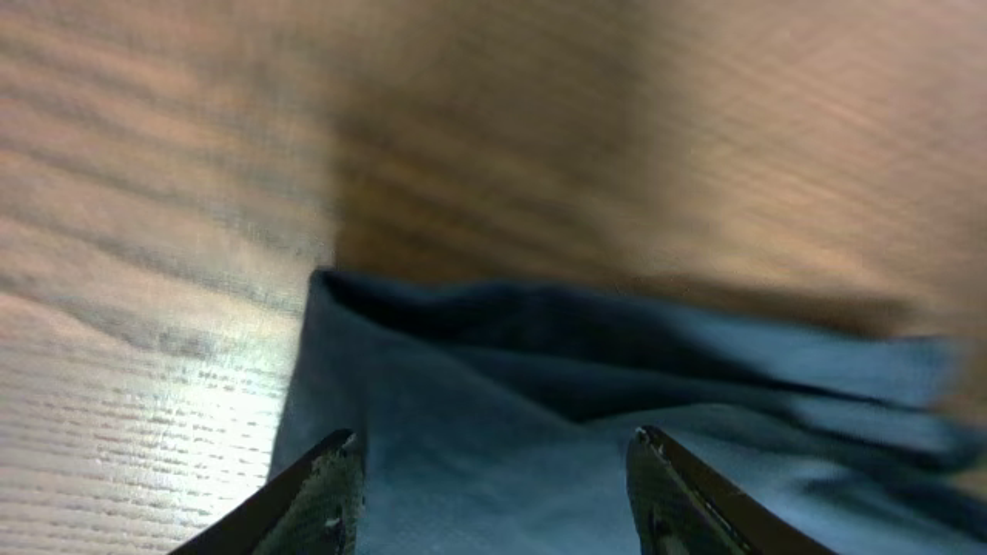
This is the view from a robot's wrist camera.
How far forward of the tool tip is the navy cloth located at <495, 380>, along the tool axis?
The navy cloth located at <495, 380>: 4.6 cm.
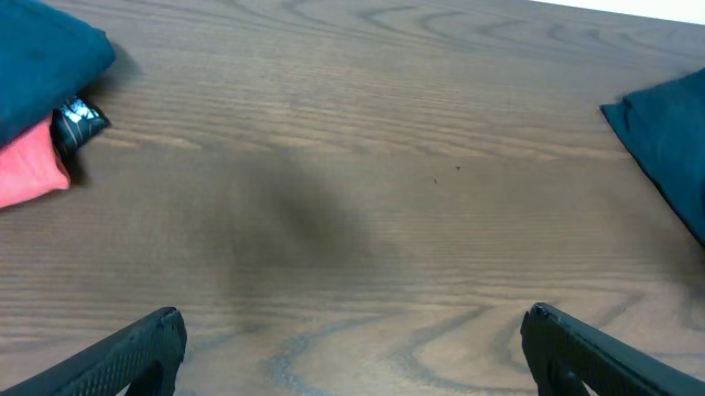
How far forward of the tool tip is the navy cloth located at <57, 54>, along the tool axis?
The navy cloth located at <57, 54>: 25.5 cm.
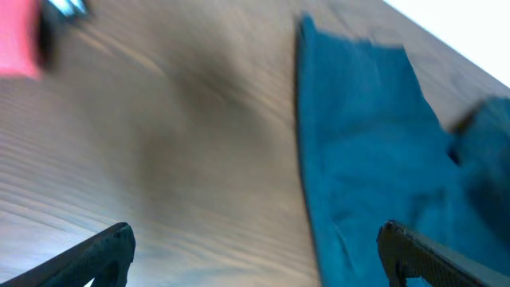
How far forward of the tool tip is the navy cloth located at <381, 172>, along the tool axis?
The navy cloth located at <381, 172>: 26.9 cm.
